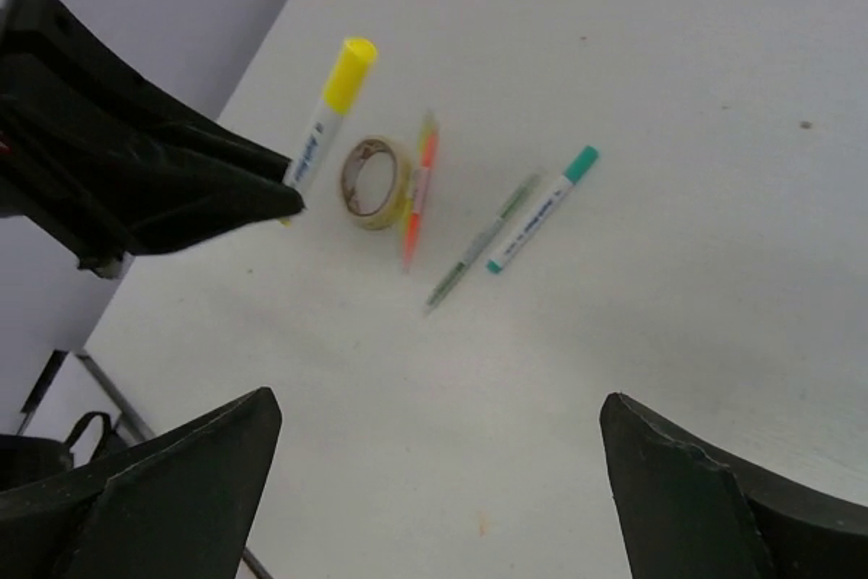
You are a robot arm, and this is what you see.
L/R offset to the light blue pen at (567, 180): Right by 0.09 m
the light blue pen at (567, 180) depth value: 0.44 m
